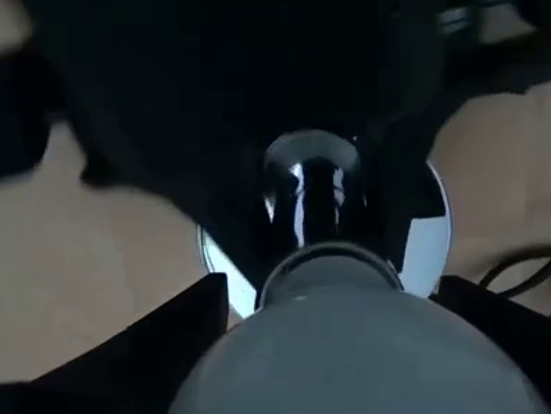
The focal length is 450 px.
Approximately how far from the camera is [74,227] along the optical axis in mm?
219

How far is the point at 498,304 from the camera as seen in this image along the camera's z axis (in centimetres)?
8.2

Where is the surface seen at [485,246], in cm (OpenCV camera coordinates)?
(10.0, 1.9, 21.0)

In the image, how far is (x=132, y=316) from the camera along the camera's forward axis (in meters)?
0.231

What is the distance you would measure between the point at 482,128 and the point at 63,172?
0.192m

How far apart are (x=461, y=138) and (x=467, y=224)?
0.041 meters

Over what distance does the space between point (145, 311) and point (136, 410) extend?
180 mm

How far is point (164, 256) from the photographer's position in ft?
0.724

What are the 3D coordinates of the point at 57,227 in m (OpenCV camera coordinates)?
(-0.105, 0.010, 0.219)

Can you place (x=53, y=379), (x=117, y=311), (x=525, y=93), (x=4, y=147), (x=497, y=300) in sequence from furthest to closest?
(x=117, y=311) → (x=525, y=93) → (x=4, y=147) → (x=497, y=300) → (x=53, y=379)

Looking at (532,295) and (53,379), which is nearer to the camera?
(53,379)

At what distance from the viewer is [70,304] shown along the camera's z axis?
0.231 m

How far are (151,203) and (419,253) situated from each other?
129mm

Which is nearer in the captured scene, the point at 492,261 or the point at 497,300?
the point at 497,300

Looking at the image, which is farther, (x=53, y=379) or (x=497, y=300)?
(x=497, y=300)

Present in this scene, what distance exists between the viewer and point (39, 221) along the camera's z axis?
219mm

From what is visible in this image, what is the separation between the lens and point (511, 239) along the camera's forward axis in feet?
0.683

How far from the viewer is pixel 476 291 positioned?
0.292 ft

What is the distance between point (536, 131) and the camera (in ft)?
0.636

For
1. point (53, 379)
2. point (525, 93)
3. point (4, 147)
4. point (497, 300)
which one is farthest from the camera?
point (525, 93)

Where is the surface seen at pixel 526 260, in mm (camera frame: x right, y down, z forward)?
(120, 26, 210)

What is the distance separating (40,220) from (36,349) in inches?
2.88

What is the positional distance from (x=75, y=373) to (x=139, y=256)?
0.165m
